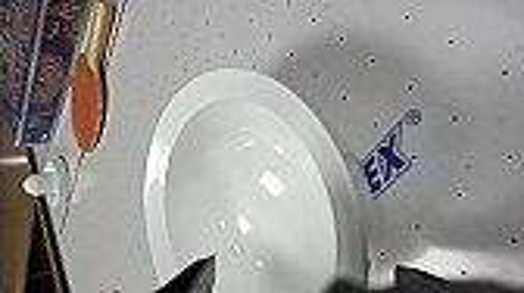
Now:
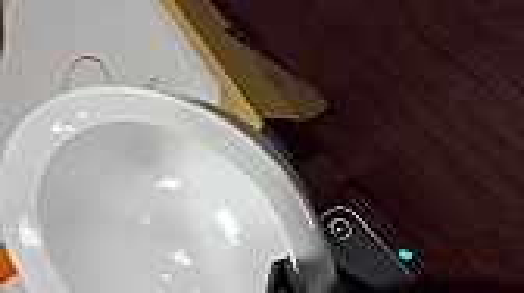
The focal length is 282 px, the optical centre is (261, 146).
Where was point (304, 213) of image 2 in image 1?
moved
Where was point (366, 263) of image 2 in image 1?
out of view
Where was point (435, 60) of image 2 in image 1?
out of view
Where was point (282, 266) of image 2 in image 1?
on the gripper
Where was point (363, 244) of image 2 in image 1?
out of view
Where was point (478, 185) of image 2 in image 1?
out of view
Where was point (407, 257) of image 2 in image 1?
out of view
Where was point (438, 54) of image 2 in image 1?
out of view
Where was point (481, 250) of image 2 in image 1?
out of view
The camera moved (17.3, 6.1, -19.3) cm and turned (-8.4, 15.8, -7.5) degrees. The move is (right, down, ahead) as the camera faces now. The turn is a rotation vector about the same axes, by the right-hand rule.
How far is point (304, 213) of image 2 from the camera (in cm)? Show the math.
Same point in image 1: it moved, so can't triangulate
Depth by eye: about 11.9 cm
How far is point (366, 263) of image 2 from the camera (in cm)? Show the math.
Same point in image 1: out of view, so can't triangulate
Depth by eye: about 70.9 cm
